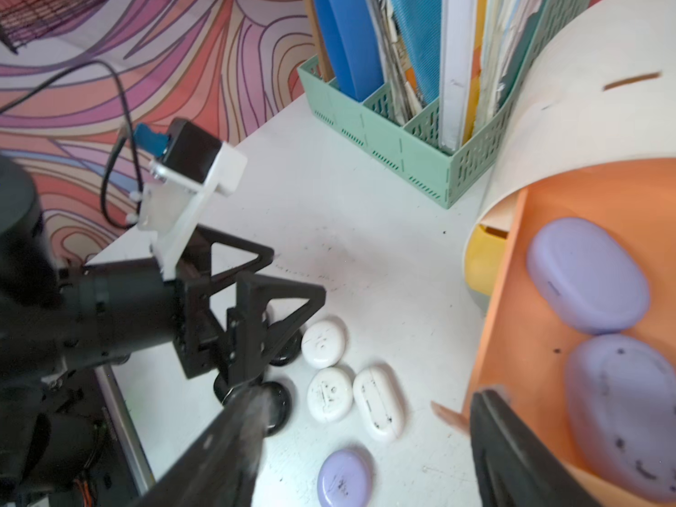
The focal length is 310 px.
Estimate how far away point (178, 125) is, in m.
0.187
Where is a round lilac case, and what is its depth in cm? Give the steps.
Position in the image: (343, 475)
Edges: (317, 478), (371, 478)
Size in the image = 371 − 317 = 54 px
Physical size ≈ 5.0 cm
Distance from the camera = focal length × physical size ÷ size in the image = 310 × 5.0 ÷ 54 = 28.7 cm
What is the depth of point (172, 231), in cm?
19.7
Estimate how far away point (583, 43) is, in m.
0.194
